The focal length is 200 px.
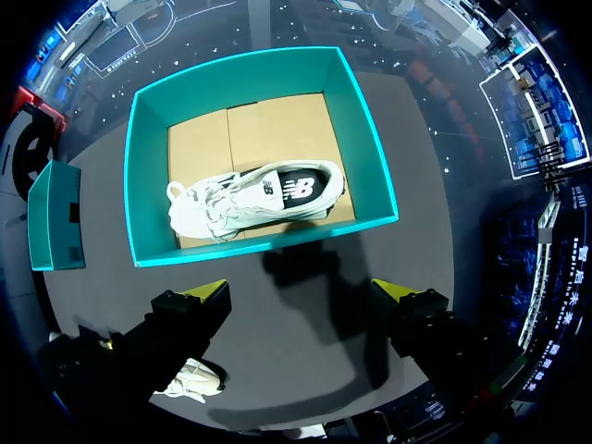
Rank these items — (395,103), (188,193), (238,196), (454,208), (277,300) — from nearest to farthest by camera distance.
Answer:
1. (238,196)
2. (188,193)
3. (277,300)
4. (395,103)
5. (454,208)

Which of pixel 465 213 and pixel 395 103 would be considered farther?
pixel 465 213

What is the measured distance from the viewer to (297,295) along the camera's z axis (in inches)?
13.80

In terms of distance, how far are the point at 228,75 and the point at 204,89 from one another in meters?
0.05

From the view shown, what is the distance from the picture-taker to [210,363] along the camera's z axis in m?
0.32

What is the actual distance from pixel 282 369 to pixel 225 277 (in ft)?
0.82

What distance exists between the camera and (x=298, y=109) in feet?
1.21

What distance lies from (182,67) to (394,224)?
2.230ft

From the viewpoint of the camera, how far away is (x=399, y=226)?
0.38 metres

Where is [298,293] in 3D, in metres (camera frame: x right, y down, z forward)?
(-0.004, 0.152, 0.351)

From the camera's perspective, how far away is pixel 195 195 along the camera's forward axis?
0.28m

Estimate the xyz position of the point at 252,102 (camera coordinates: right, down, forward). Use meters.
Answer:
(-0.101, -0.232, 0.355)

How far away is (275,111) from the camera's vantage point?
0.36m

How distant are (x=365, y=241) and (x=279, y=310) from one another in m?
0.21

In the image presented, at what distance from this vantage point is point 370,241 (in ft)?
1.22

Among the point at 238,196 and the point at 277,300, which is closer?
the point at 238,196

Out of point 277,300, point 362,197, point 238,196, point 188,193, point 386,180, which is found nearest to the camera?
point 386,180

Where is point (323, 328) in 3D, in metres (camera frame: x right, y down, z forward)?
(0.047, 0.236, 0.350)

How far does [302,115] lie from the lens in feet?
1.21

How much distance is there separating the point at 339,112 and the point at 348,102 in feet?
0.17

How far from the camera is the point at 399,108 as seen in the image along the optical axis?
0.41 metres

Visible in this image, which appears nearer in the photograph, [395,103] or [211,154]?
[211,154]

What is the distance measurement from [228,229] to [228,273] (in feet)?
0.37
